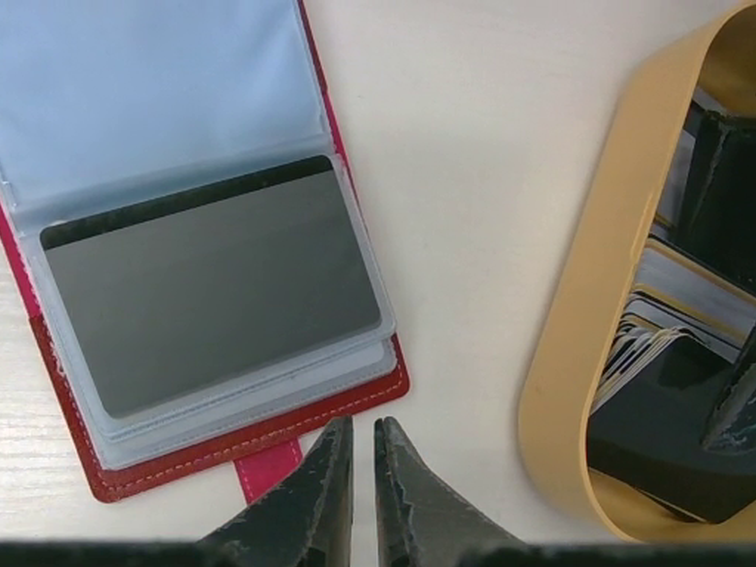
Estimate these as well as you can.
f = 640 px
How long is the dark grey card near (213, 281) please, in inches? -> 3.4
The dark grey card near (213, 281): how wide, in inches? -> 2.2
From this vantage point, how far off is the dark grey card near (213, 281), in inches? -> 7.2
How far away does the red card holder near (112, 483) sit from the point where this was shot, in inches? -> 7.2
